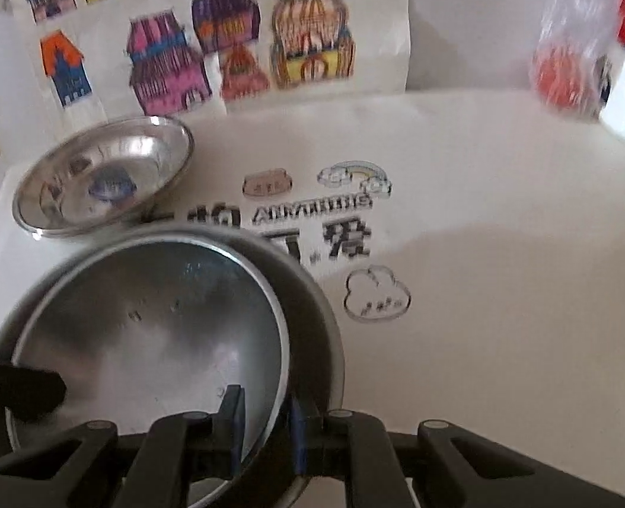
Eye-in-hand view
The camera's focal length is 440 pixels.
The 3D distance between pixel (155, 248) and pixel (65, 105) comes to 32.3 cm.
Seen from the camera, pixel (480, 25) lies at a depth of 40.3 cm.
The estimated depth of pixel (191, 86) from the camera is 40.7 cm.
